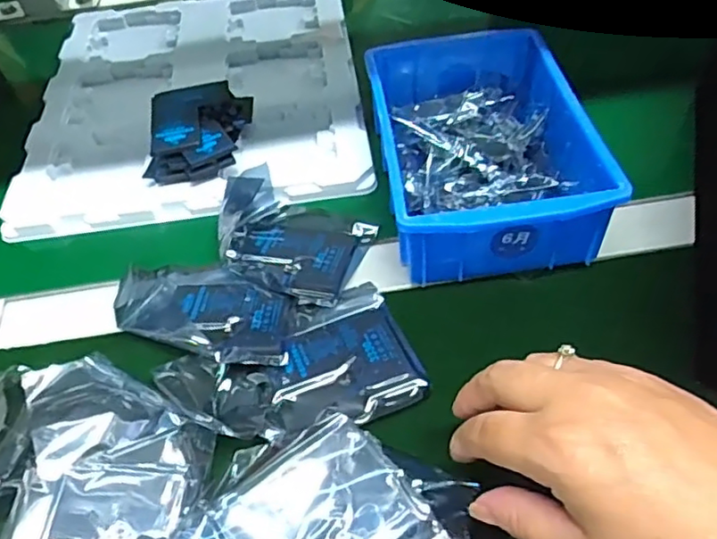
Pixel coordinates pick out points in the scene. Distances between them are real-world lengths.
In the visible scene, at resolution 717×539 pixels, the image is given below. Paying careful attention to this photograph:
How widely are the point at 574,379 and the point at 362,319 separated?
16.7 centimetres

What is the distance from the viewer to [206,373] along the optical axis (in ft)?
1.178

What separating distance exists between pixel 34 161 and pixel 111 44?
0.649 feet

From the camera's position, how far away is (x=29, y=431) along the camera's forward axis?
326mm

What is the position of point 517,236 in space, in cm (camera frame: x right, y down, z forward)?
(9.5, -2.0, 36.8)

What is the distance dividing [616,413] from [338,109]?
1.205 ft

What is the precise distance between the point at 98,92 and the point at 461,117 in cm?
35.0

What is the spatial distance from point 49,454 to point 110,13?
514mm

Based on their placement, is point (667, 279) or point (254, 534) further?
point (667, 279)

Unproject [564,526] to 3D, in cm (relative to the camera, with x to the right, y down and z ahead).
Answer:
(7.4, 9.3, 22.3)

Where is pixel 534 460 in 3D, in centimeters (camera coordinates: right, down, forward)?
(6.3, 6.8, 21.9)

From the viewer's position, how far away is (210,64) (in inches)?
22.70

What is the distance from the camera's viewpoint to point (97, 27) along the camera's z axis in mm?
642

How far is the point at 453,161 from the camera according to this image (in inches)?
16.66

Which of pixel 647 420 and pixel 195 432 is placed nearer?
pixel 647 420

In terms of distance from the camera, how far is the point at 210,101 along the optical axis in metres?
0.478

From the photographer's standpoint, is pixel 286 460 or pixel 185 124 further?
pixel 185 124

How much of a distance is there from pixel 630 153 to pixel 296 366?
1.301 feet

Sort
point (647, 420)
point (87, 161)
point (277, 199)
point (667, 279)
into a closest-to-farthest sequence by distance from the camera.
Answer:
point (647, 420) → point (667, 279) → point (277, 199) → point (87, 161)

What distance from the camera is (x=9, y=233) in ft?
1.494

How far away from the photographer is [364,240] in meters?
0.422

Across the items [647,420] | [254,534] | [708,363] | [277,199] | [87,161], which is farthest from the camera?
[87,161]

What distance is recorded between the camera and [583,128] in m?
0.390
